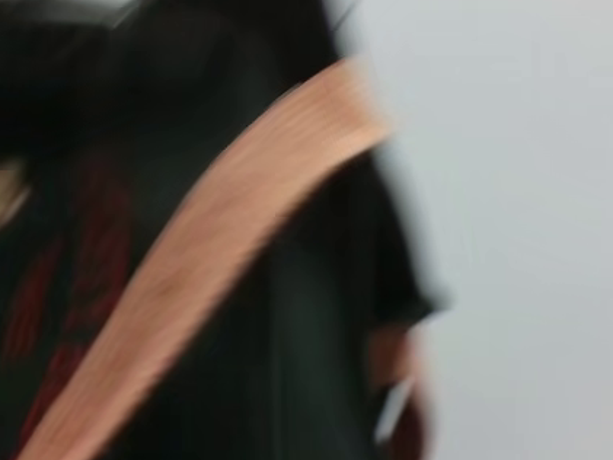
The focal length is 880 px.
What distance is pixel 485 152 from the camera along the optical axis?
0.706 meters

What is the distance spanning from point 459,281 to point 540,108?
0.162 metres

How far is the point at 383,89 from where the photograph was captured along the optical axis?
0.741 meters

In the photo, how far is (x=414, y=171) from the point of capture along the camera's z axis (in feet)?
2.328

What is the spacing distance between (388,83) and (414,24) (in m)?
0.061

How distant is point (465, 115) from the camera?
0.721m

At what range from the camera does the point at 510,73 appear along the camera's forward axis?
729 millimetres

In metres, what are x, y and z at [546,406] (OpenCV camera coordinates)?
(0.170, 0.125, 0.619)

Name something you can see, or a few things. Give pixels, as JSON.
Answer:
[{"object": "bag", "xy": [149, 329]}]

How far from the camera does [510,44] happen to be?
73.9 cm

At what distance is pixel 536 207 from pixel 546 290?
69mm

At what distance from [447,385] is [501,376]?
3.9 cm

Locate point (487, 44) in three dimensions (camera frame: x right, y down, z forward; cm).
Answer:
(15.2, -15.6, 74.2)

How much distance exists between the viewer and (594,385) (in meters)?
0.618

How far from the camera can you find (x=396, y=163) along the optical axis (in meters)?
0.714
